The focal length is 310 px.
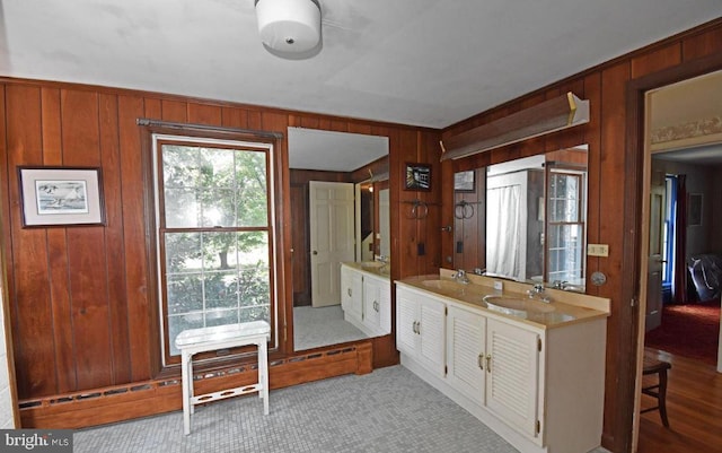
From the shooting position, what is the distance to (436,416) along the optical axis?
2.33 metres

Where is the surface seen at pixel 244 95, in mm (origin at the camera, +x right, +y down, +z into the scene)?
(-897, -1005, 2406)

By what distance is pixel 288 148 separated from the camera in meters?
2.74

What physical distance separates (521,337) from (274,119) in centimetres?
247

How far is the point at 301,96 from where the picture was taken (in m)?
2.44

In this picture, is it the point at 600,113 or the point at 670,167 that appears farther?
the point at 670,167

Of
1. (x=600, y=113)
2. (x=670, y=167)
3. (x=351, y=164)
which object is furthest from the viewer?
(x=670, y=167)

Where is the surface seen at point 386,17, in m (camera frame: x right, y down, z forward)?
(0.12, -0.97, 1.46)

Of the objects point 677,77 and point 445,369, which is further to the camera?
point 445,369

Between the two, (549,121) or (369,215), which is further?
(369,215)

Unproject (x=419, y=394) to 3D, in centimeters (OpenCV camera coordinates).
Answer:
(49, 141, 263)

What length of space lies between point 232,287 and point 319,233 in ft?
2.87

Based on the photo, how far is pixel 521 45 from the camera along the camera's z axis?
67.7 inches

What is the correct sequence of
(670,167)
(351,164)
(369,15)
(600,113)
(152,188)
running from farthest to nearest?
1. (670,167)
2. (351,164)
3. (152,188)
4. (600,113)
5. (369,15)

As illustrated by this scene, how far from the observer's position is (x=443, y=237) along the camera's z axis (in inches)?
132

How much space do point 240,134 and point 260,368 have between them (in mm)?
1902

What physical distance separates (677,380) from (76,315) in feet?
16.1

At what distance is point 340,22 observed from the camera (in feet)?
4.89

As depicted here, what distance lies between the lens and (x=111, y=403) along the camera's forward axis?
2.25 meters

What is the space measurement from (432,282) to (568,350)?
53.9 inches

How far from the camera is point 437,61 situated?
1.89m

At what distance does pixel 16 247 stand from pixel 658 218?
21.3 ft

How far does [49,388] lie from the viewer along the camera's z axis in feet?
7.09
